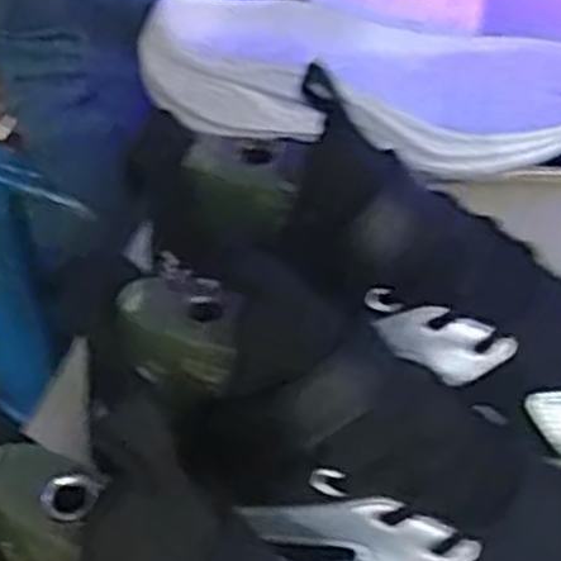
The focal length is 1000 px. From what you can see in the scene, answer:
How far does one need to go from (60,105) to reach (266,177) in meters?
0.545

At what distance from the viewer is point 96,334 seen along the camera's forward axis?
34.7 cm

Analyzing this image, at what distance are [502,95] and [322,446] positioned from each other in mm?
279

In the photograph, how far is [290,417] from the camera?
1.039 ft

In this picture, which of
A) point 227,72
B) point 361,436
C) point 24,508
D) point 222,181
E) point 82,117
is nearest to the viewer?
point 24,508

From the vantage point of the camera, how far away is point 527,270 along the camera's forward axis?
15.68 inches

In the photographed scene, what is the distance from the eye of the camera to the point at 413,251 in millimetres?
383

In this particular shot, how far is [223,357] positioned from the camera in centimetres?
32.4

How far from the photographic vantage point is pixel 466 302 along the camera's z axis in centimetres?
38.3

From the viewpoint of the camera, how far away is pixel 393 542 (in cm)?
32.0

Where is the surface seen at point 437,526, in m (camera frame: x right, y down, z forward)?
(0.050, 0.078, 0.316)

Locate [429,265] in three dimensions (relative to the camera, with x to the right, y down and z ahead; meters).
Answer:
(0.056, -0.005, 0.385)

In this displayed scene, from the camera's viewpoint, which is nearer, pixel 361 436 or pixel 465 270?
pixel 361 436

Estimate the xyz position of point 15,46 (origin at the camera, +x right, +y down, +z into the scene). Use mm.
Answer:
(-228, -201, 874)

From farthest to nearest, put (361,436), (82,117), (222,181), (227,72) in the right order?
(82,117) > (227,72) > (222,181) > (361,436)

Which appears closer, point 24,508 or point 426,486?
point 24,508

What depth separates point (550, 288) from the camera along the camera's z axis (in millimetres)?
406

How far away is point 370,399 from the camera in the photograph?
0.324 metres

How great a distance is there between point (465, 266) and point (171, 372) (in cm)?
12.5

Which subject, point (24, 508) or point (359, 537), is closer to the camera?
point (24, 508)

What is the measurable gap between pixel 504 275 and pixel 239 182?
107mm

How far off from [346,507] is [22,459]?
0.344 feet

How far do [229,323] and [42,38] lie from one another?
60.2 centimetres
